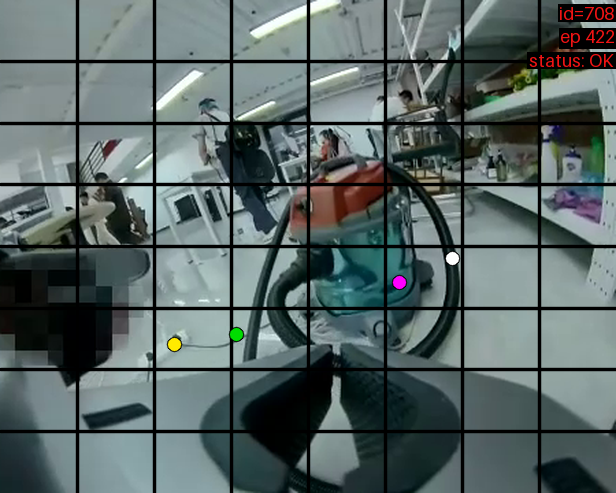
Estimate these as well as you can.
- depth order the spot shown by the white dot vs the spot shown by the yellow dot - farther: The spot shown by the yellow dot
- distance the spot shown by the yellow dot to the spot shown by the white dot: 1027 millimetres
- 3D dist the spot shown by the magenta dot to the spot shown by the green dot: 600 millimetres
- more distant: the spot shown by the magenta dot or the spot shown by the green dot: The spot shown by the green dot
